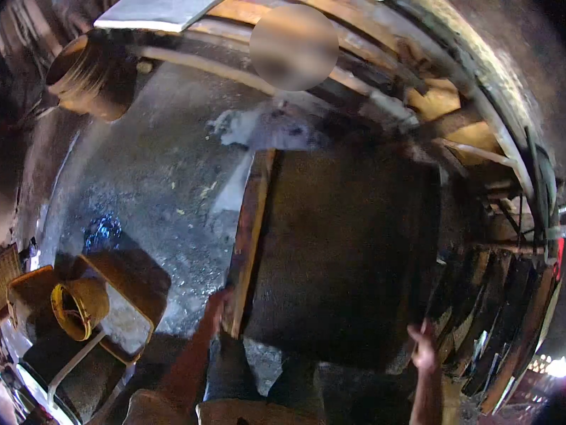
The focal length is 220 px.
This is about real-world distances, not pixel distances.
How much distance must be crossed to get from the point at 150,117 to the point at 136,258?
80.9cm

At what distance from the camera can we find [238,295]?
50.5cm

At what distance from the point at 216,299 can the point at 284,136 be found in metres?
0.860

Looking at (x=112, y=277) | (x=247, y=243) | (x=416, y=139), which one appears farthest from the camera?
(x=112, y=277)

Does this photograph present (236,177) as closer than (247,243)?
No

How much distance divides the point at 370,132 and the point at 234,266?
68.3cm

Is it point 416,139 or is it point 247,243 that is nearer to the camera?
point 247,243

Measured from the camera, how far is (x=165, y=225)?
1.019 metres

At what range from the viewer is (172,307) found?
98.8 centimetres

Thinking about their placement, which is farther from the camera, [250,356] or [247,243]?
[250,356]

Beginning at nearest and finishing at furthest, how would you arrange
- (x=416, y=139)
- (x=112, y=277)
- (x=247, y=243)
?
(x=247, y=243), (x=416, y=139), (x=112, y=277)

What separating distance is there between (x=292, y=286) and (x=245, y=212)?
232mm

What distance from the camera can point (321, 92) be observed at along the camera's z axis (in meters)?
0.861

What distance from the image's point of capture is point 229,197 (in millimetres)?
1072

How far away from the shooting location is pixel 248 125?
108.0cm

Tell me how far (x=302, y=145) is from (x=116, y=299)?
1.211 meters

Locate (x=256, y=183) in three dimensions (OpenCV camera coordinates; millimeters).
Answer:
(-68, -76, 564)

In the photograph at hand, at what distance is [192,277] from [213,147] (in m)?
0.692

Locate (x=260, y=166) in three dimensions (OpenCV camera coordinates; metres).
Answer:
(-0.058, -0.122, 0.565)

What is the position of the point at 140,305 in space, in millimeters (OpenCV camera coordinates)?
(-776, 514, 934)

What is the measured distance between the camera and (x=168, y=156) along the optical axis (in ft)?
3.376

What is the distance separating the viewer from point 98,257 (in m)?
0.929

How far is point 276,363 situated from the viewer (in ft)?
3.644
